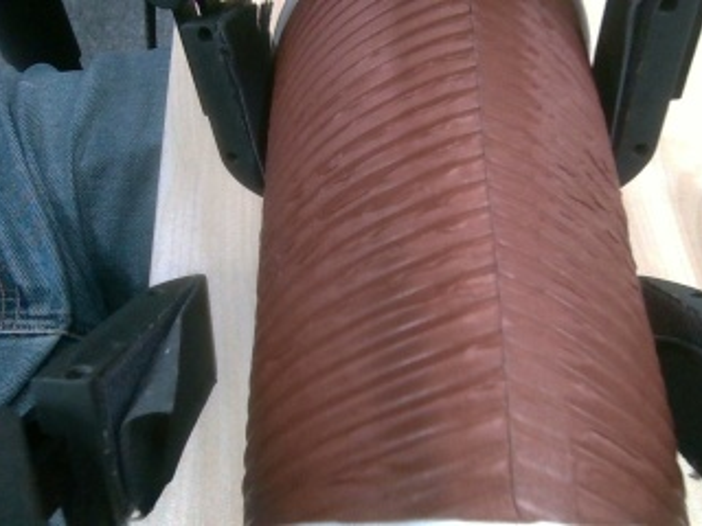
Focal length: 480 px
Give the depth of the point at (310,332) relative to the camera.
Answer: 6.3 cm
Distance of the point at (270,373) from the lens?
Answer: 6.7 cm
Which of the point at (540,152) or the point at (646,202) is the shorter distance from the camera?
Answer: the point at (540,152)
Along the viewing direction, how far away is the point at (303,410)?
Answer: 6.3 cm
What is the distance between the camera and the point at (573,345)?
Answer: 6.1 cm
Is the gap between the camera and the point at (437,187) smaller than 20 cm?
Answer: yes
